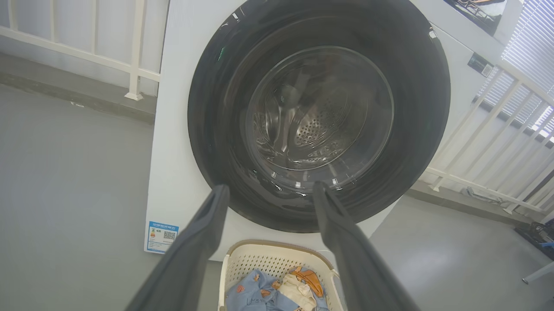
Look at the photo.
Depth estimate for point (x=96, y=176), please. ~0.691 meters
Please tell me the depth of point (x=392, y=20) as seen from the camera. ~0.300 meters
Depth-wise, how much farther is point (x=478, y=161) than point (x=413, y=239)? ~0.386 meters
i need the depth for point (x=118, y=181) ~0.705 meters
From where the camera sits, does point (x=78, y=108) lie nearer than point (x=394, y=124)? no
Measure point (x=392, y=20) to point (x=96, y=176), straight line. ~0.910 meters
Estimate the true distance between point (x=118, y=181) and point (x=78, y=108). ~0.594 meters
